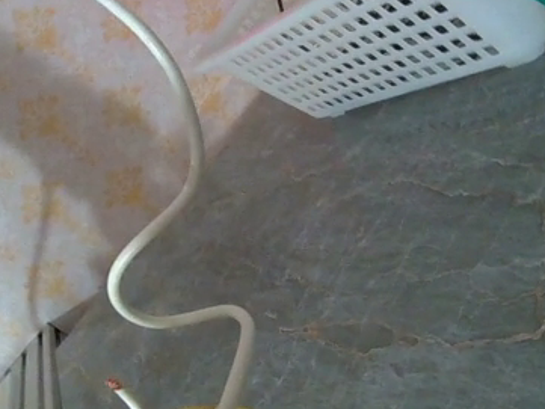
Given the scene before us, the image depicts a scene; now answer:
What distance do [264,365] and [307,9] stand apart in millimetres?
191

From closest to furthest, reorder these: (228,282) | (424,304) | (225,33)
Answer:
(424,304), (228,282), (225,33)

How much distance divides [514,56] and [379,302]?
0.15 m

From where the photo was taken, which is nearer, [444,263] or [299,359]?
[444,263]

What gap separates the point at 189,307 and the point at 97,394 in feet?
0.35

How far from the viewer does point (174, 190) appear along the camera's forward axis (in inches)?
27.70

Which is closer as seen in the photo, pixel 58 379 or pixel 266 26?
pixel 266 26

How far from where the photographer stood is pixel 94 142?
65.8cm

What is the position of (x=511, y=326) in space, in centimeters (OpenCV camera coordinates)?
(8.9, 4.6, 22.8)

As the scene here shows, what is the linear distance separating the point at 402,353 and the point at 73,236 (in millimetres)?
503

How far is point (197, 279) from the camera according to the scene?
1.488 feet

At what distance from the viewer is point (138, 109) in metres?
0.67

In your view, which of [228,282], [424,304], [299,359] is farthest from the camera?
[228,282]

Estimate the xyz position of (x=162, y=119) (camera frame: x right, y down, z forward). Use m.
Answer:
(-0.129, -0.098, 0.681)

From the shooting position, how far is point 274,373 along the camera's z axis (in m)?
0.31

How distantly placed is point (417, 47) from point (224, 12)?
0.40 metres

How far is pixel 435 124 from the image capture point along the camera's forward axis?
1.163 feet

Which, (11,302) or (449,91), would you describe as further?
(11,302)

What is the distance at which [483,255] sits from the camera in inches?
10.31

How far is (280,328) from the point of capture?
0.33 metres

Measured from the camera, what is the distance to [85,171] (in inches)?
25.98

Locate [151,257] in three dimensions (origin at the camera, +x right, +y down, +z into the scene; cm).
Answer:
(-11.7, 5.1, 56.2)

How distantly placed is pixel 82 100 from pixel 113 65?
5.3 cm
